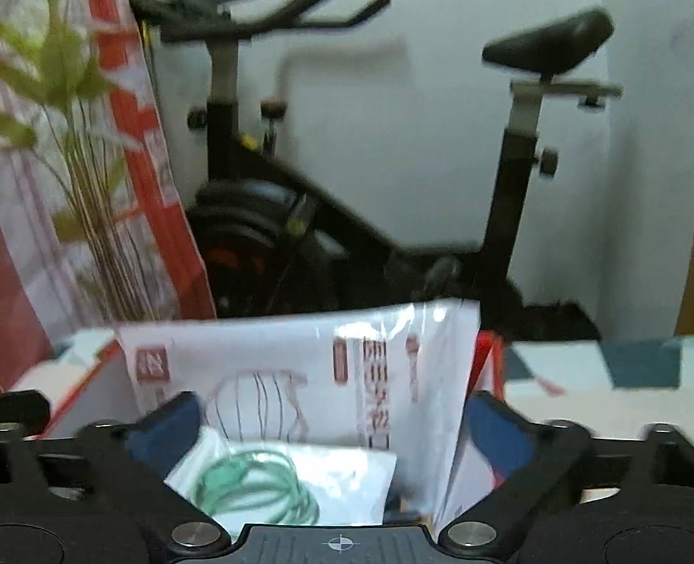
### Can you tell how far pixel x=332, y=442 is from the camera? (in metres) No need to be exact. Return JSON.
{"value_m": 0.31}

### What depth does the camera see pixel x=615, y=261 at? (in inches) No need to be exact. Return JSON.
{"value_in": 38}

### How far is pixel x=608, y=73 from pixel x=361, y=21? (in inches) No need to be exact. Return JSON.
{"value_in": 22}

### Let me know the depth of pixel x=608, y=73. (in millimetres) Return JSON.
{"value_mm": 857}

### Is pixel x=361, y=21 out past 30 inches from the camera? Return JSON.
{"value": true}

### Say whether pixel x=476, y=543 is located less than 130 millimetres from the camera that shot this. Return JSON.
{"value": true}

